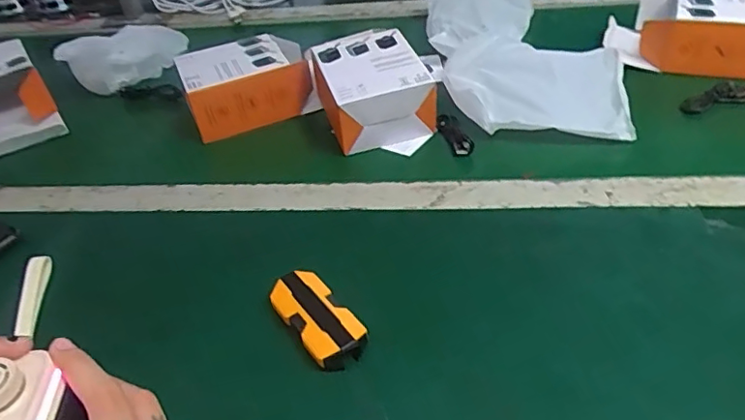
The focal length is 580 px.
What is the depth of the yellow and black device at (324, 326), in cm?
39.6
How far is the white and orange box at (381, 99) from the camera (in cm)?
59.8
